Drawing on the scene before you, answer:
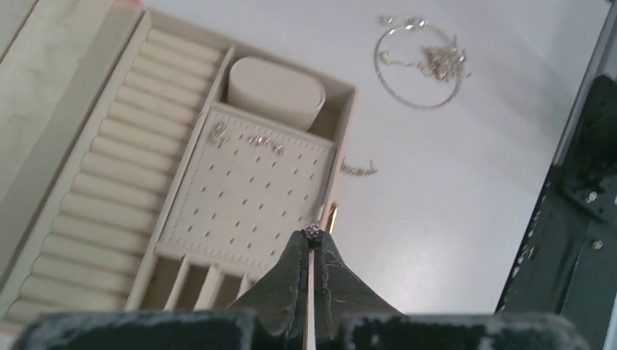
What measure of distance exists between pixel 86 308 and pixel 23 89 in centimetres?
13.0

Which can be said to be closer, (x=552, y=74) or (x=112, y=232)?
(x=112, y=232)

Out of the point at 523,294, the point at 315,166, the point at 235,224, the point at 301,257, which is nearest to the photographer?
the point at 301,257

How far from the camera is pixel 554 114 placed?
1.573 feet

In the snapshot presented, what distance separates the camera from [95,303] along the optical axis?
23.6 centimetres

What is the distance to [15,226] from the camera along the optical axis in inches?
9.00

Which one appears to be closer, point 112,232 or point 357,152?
point 112,232

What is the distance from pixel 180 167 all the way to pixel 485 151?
32.8 centimetres

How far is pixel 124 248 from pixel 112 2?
0.174m

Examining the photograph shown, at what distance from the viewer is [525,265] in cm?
39.8

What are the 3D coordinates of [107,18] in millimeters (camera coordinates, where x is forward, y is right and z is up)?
(282, -140, 108)

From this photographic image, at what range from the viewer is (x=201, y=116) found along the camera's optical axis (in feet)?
0.926

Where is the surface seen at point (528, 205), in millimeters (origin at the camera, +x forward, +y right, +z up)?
(426, 241, -33)

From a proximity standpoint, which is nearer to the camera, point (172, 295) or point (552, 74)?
point (172, 295)

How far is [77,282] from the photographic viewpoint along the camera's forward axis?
0.238m

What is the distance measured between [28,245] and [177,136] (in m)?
0.111

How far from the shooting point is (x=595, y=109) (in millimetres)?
483

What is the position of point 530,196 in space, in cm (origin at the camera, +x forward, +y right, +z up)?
(43.1, 24.6, -2.4)

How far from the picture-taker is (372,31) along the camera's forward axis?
1.464ft

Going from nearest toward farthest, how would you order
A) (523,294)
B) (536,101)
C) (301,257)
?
(301,257)
(523,294)
(536,101)

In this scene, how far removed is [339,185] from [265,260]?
0.138m

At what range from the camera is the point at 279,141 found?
11.51 inches

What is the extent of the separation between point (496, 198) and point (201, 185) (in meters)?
0.312
